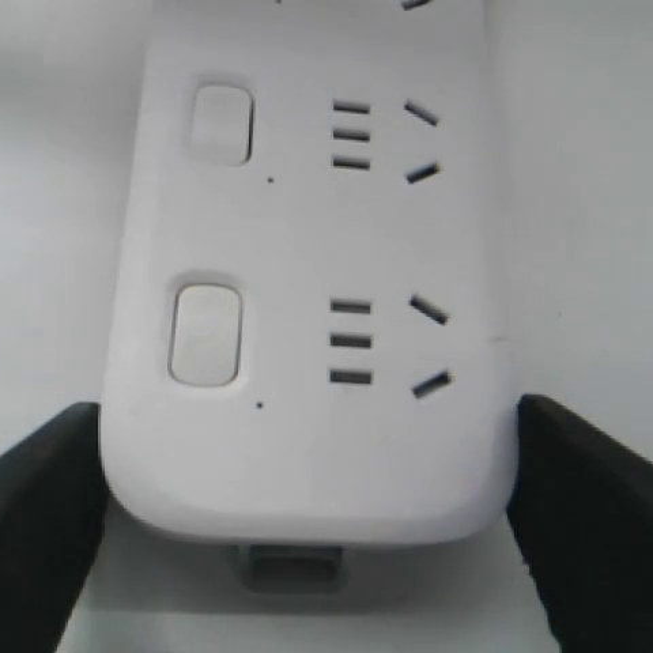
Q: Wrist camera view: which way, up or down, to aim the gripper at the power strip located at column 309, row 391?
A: up
